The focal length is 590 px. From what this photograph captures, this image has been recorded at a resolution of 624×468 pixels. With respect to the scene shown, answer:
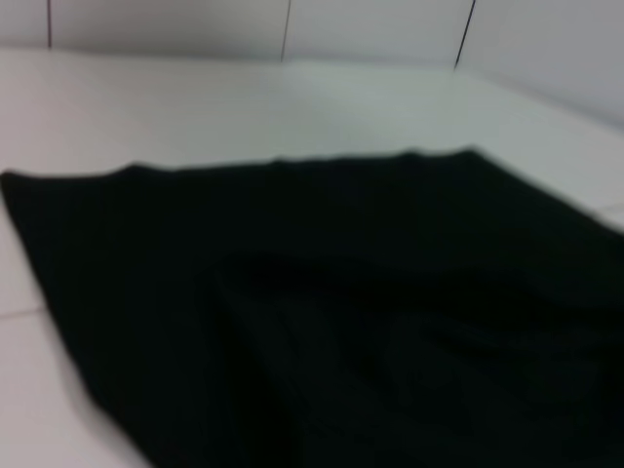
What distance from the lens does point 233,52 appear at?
3.230 feet

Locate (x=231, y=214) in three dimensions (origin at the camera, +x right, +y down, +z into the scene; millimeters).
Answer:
(-60, -18, 480)

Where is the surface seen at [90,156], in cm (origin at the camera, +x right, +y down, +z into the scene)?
(-19.5, -7.4, 54.2)

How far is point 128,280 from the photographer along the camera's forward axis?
0.377 m

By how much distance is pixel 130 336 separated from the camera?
0.332 meters

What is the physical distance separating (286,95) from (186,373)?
60.4 cm

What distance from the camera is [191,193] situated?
1.634 feet

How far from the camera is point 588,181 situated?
0.720 metres

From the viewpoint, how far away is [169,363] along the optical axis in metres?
0.317

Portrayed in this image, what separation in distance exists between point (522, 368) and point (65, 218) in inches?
12.82

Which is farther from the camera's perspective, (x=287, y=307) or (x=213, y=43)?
(x=213, y=43)

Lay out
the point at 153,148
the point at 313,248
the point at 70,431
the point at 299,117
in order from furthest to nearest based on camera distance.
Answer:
the point at 299,117 > the point at 153,148 > the point at 313,248 > the point at 70,431

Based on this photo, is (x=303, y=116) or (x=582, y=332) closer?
(x=582, y=332)

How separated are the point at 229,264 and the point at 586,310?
0.850 ft

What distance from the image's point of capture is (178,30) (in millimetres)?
921

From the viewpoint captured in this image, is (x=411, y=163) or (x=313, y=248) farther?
(x=411, y=163)

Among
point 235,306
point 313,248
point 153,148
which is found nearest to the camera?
point 235,306

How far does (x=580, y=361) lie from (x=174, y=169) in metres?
0.368

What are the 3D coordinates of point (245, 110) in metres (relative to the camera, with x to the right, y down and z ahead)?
(-0.076, -0.160, 0.749)

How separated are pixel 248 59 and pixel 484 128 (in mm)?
405

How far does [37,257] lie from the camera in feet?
1.272

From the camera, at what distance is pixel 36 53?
0.810m

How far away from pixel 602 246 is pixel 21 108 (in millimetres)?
584
